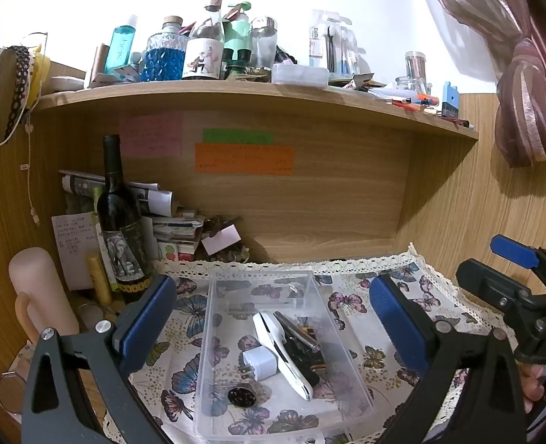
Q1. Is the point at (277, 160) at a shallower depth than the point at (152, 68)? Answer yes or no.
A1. no

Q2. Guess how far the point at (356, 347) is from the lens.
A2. 0.304 meters

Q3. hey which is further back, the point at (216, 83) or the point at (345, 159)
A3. the point at (345, 159)

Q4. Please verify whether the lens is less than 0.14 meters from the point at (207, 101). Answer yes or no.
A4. no

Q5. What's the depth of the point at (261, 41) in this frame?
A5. 0.296 meters

